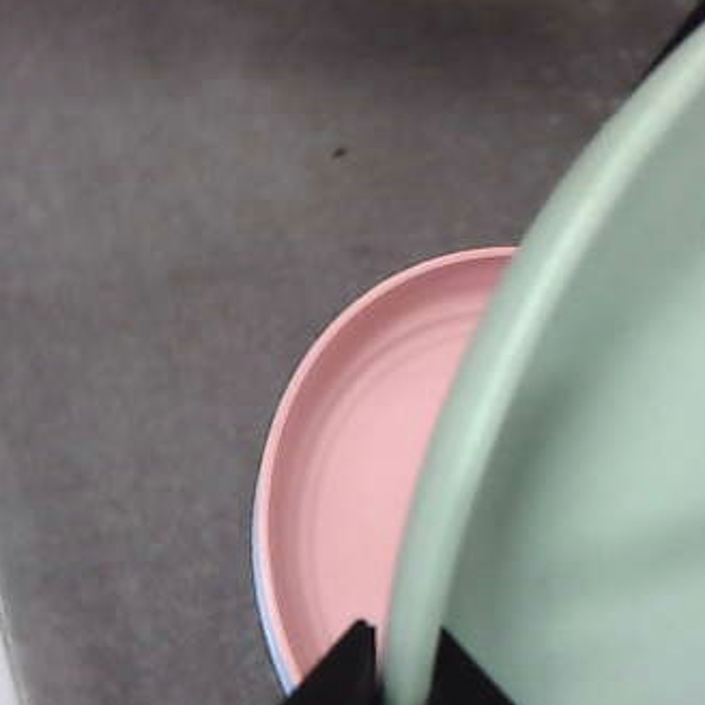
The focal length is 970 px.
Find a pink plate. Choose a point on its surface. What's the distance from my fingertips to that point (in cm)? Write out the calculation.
Where the fingertips would meet: at (398, 653), depth ~ 12.3 cm
Pink plate: at (366, 390), depth ~ 31.3 cm
Forward = object depth - fingertip depth = 31.3 - 12.3 = 19.0 cm
Right of the fingertips ~ -0.9 cm
Down from the fingertips ~ -3.9 cm
Straight-line distance = sqrt(forward**2 + right**2 + down**2) = sqrt(19.0**2 + (-0.9)**2 + (-3.9)**2) = 19.4 cm
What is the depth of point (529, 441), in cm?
12.1
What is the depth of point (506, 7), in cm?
42.6
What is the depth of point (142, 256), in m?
0.326
